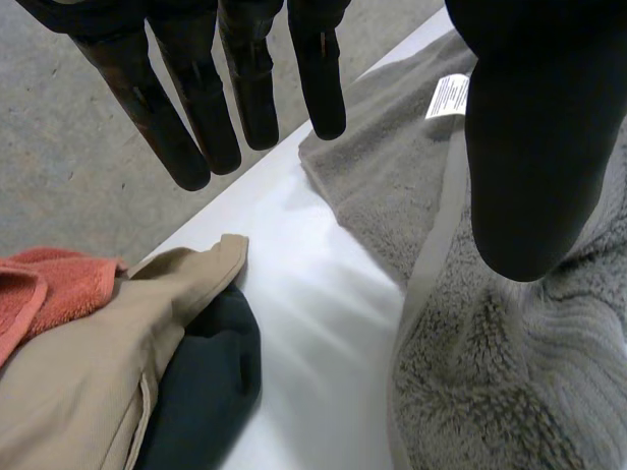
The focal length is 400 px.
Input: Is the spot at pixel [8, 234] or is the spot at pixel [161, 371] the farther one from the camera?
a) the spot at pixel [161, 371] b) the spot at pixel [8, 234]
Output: b)
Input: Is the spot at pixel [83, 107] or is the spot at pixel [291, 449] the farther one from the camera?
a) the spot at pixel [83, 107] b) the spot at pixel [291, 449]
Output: a)
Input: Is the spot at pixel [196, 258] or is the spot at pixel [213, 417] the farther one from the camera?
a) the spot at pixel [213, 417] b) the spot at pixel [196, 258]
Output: b)
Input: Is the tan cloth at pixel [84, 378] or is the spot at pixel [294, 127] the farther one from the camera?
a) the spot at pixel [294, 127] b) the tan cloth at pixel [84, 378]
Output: a)
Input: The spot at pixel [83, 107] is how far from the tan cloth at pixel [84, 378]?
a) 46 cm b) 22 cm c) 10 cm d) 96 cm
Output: a)
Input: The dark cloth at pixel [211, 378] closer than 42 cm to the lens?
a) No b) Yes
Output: b)
